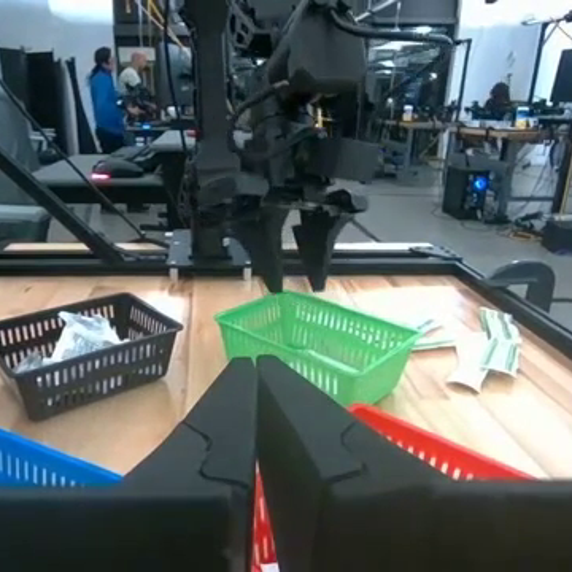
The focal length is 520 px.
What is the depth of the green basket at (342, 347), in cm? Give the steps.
True size ≈ 16.9 cm
Opposite edges: (219, 315), (401, 375)
Apparent size = √((401 − 219)² + (375 − 315)²) = 192 px
Depth = focal length × true size / apparent size = 520 × 16.9 / 192 = 45.8 cm
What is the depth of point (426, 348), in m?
0.546
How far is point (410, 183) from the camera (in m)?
4.603
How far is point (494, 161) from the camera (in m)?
3.762
